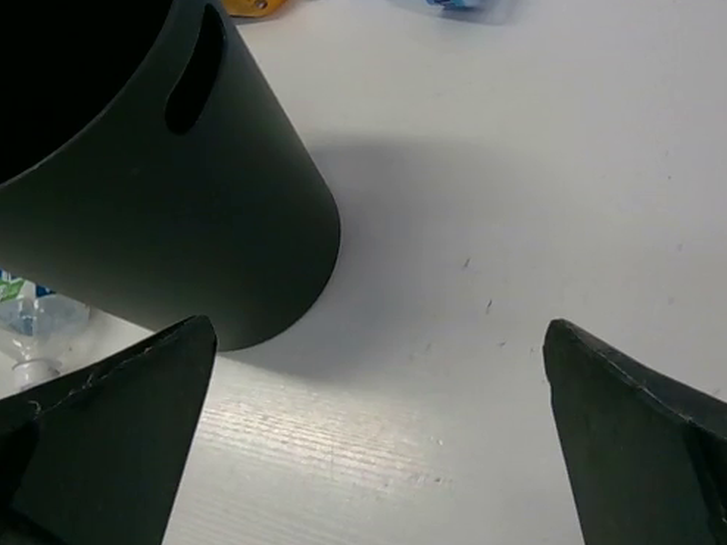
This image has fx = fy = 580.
> What's the sideways correction so the jaws line up with the cut-out handle @ column 190, row 93, in cm?
9.0 cm to the left
> please estimate depth for the cut-out handle @ column 190, row 93
In cm, please.
roughly 26.1 cm
